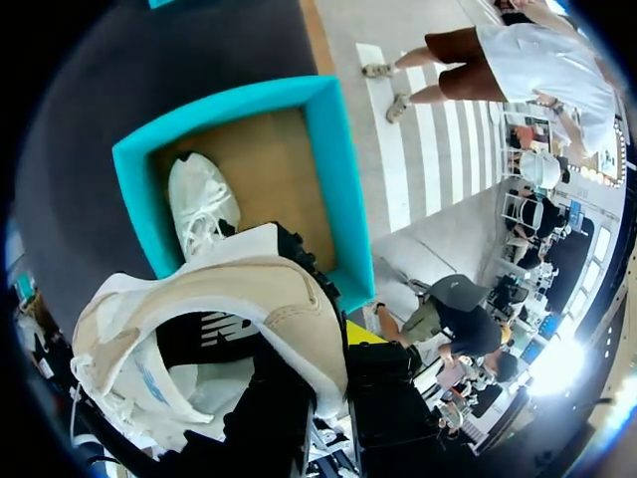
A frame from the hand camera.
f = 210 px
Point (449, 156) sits 1621mm from the camera.
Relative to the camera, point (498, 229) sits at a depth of 2762mm.
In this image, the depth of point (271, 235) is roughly 129mm.
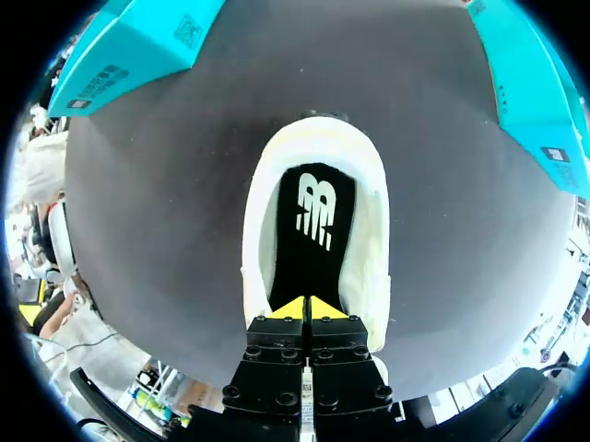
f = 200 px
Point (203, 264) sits 213mm from the camera.
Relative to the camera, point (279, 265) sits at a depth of 148mm.
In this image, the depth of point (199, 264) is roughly 213mm.
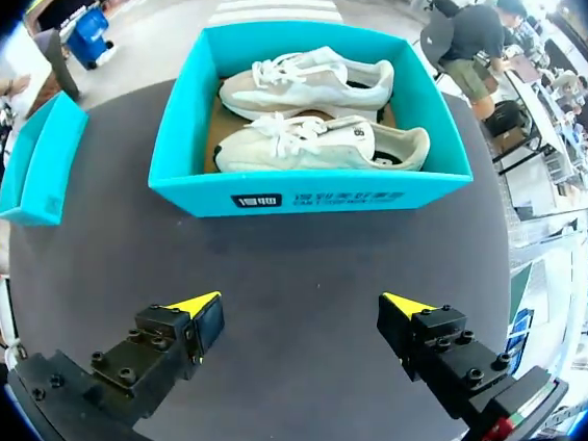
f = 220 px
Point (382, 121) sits 367mm from the camera.
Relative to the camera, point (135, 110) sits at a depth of 354mm.
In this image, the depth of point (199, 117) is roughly 294mm.
